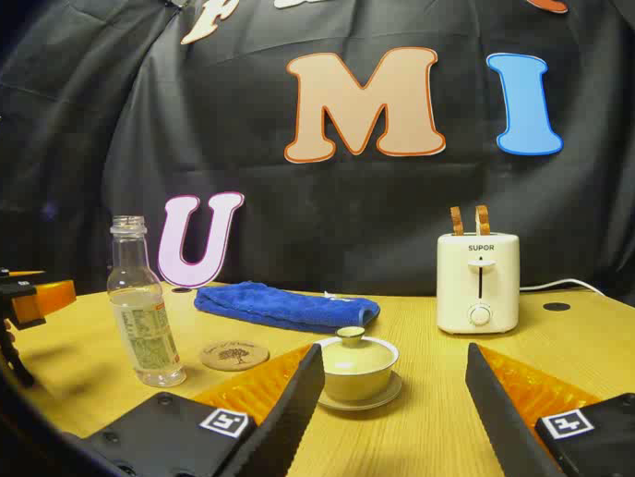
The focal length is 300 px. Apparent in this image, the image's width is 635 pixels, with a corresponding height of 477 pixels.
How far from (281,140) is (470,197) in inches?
20.90

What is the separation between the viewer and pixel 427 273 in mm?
704

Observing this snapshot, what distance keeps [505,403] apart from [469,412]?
19.6 centimetres

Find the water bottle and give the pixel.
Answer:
(141,307)

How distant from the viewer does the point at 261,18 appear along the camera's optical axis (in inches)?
29.35

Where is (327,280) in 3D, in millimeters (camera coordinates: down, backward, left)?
(131, -812, -24)

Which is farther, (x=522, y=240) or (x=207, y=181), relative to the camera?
(x=207, y=181)

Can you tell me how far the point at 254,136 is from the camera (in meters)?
0.80

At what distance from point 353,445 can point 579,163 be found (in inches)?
31.98

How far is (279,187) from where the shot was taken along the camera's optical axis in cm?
80.0

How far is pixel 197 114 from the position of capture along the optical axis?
0.88 meters

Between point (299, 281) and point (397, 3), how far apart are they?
989mm

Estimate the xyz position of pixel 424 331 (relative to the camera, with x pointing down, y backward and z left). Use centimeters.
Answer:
(18.5, -46.3, -17.4)

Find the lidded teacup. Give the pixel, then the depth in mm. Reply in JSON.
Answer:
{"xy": [357, 367], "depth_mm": 232}

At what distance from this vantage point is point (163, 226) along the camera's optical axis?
0.95 m

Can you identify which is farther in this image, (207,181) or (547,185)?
(207,181)

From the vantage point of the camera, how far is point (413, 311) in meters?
0.59

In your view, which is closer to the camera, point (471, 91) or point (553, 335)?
point (553, 335)

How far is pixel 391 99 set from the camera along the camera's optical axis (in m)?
0.63
